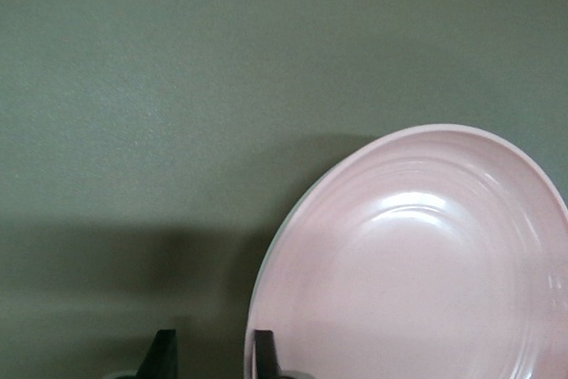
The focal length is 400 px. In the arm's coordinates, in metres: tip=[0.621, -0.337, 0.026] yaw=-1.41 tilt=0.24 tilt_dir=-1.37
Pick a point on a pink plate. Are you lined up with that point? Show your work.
Pink plate: at (413, 282)
Spot straight below the gripper: (203, 325)
Error right in the picture ≈ 0.107 m
Error up in the picture ≈ 0.016 m
Picture right, in the arm's axes = (cos(yaw), sin(yaw)) = (cos(-1.41), sin(-1.41)) = (0.160, -0.987)
Picture up, in the arm's axes = (-sin(yaw), cos(yaw)) = (0.987, 0.160)
Move = error right * picture right + error up * picture up = 0.107 * (0.160, -0.987) + 0.016 * (0.987, 0.160) = (0.033, -0.103) m
Goal = tip + move = (0.621, -0.337) + (0.033, -0.103) = (0.654, -0.440) m
Distance to move = sqrt(0.033^2 + (-0.103)^2) = 0.108 m
Lined up (within 0.02 m)? 0.108 >= 0.02, so no
